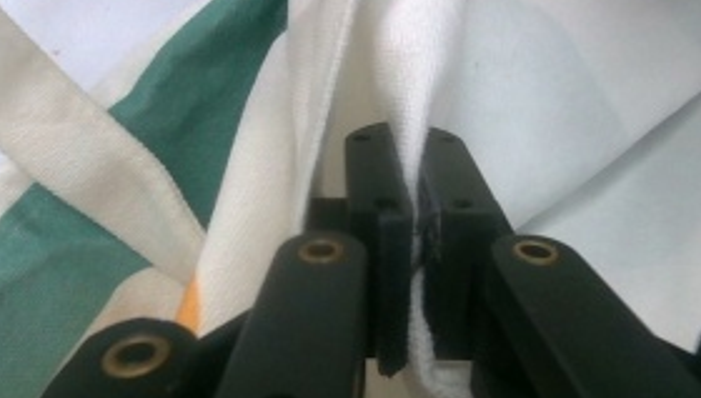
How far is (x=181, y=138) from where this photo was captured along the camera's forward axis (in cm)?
16.4

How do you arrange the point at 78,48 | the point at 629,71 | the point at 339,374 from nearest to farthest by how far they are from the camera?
the point at 339,374
the point at 629,71
the point at 78,48

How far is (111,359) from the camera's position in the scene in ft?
0.201

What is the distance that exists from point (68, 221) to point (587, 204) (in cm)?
14.4

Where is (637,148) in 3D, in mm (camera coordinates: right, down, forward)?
(85, -15, 161)

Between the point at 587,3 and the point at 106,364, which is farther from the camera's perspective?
the point at 587,3

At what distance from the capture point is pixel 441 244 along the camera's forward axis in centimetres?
8.2

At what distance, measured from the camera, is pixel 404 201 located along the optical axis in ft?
0.279

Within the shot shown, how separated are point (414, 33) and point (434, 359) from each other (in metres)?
0.060

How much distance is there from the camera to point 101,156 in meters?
0.136

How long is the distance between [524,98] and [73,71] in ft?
0.516

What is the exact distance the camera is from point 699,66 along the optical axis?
0.168 metres

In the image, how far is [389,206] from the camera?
8.5 centimetres

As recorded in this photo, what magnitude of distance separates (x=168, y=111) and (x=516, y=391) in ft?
0.421

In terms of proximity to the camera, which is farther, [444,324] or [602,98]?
[602,98]

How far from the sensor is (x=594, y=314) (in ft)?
0.210

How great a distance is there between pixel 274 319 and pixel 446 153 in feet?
0.163

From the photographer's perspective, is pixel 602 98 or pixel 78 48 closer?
pixel 602 98

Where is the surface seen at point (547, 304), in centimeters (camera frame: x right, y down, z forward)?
(2.4, 1.3, 6.6)

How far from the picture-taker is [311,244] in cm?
8.0

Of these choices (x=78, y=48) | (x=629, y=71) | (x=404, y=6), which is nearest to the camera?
(x=404, y=6)

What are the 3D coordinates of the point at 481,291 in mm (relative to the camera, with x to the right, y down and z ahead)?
(20, 14, 80)

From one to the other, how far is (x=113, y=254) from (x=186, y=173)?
32 mm
